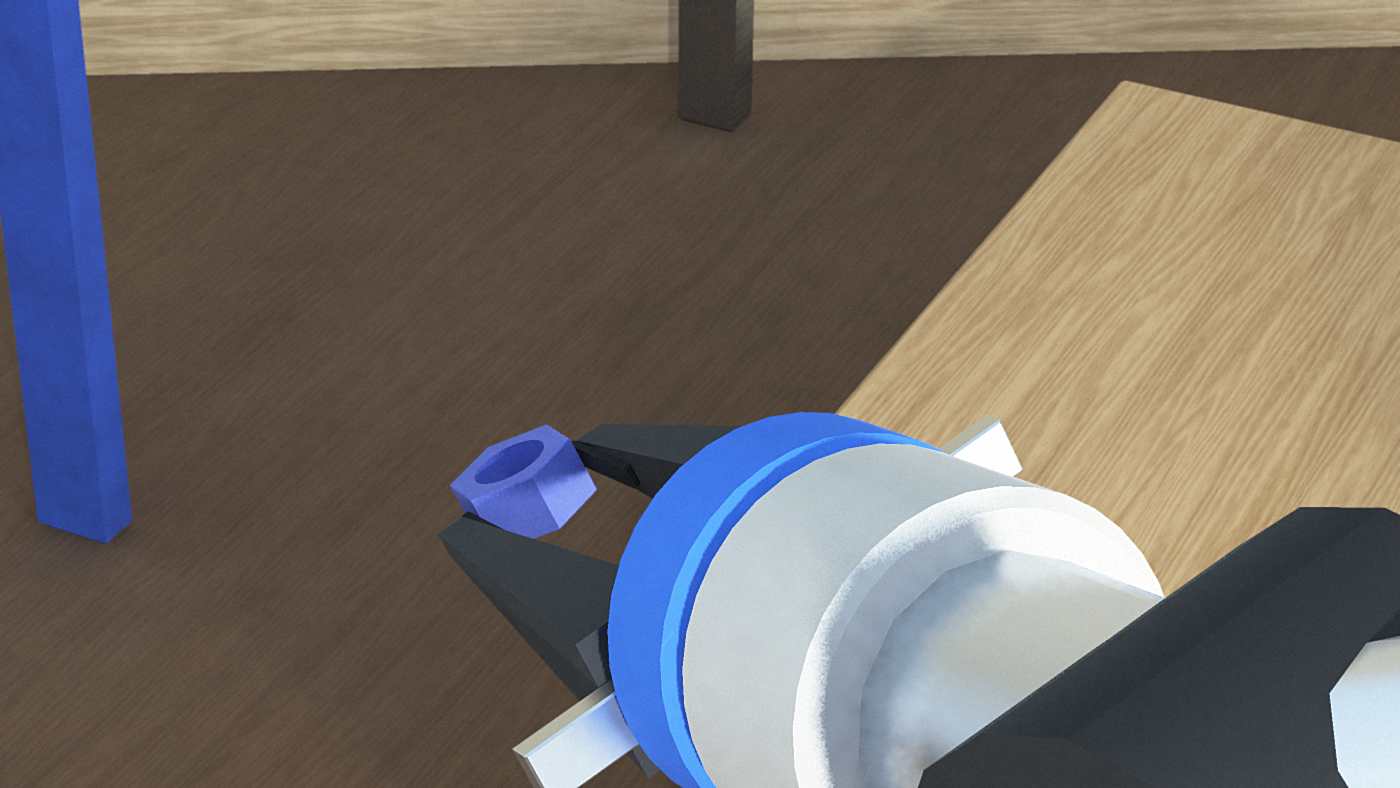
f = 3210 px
How far back from the lens is the point at (1153,389), in metres?
1.7

How far back from the lens is the nut @ (526,483), in metres?
0.7

How far back from the lens is the point at (264,663), in metres?
2.2

How far back from the lens is the point at (603,666), in metres?
0.6

How far back from the lens is the point at (702,288), in metres?
2.6

How far back from the lens is the point at (79,150), in metres?
2.1

What is the depth value of the point at (1211,700), in metres?
0.4

